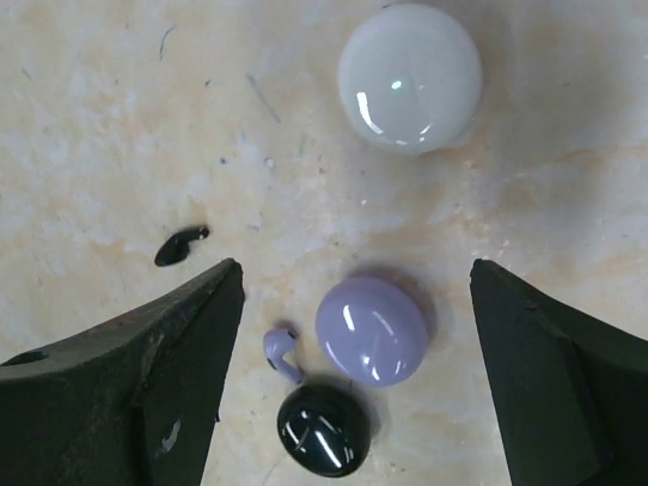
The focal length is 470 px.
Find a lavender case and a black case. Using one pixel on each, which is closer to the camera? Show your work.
Lavender case: at (373, 330), depth ≈ 19.0 cm
Black case: at (324, 429), depth ≈ 22.2 cm
Depths: 19.0 < 22.2
Closer: lavender case
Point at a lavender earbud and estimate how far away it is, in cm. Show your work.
Location: (280, 351)
Opposite edges: (276, 327), (286, 376)
Span in pixels = √((286 - 276)² + (376 - 327)²) = 50 px
Real span ≈ 2.6 cm
Depth = focal length · real span / span in pixels = 470 · 2.6 / 50 = 24.4 cm
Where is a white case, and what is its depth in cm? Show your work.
Location: (409, 78)
Opposite edges: (392, 148), (427, 7)
Span in pixels = √((427 - 392)² + (148 - 7)²) = 145 px
Real span ≈ 4.7 cm
Depth = focal length · real span / span in pixels = 470 · 4.7 / 145 = 15.2 cm
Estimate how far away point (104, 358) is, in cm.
7.3
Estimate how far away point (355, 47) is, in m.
0.16
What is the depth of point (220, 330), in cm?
12.4
